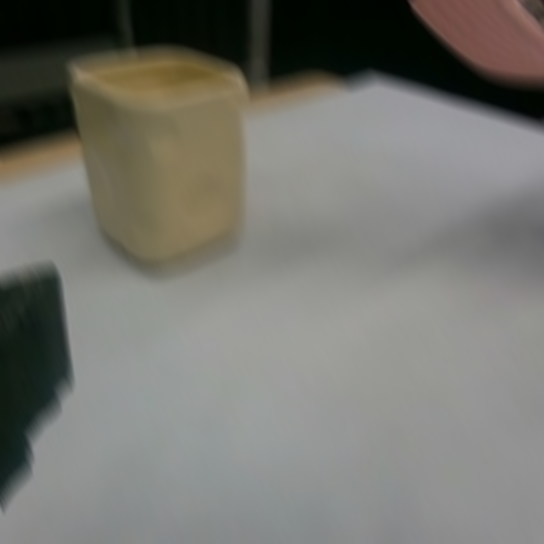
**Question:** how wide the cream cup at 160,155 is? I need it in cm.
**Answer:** about 9.8 cm

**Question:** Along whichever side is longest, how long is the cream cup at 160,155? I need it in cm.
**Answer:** about 13.7 cm

